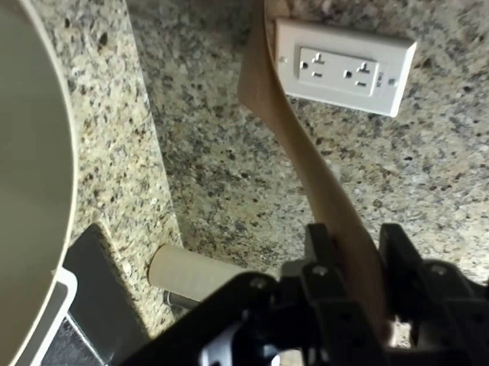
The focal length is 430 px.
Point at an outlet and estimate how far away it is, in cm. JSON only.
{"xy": [343, 68], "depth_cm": 36.1}
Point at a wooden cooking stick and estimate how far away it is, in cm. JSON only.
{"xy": [345, 236], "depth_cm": 15.4}
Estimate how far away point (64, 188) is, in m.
0.234
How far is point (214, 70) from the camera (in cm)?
41.7
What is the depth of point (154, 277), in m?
0.598
